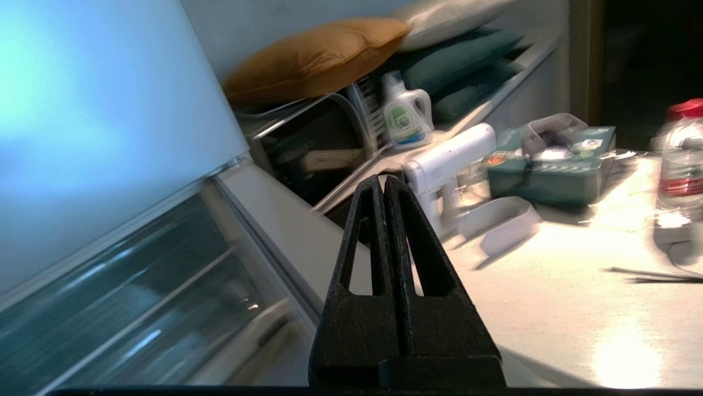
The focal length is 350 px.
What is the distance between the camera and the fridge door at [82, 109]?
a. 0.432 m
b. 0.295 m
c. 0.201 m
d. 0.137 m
a.
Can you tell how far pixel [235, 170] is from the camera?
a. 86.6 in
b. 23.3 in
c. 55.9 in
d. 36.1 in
b.
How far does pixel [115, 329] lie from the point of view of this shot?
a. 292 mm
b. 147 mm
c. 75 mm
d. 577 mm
d.
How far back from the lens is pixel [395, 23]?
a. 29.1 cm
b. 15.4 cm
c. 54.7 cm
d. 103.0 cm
d.
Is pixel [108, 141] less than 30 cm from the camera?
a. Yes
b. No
b.
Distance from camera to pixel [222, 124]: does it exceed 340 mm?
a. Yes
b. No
a.
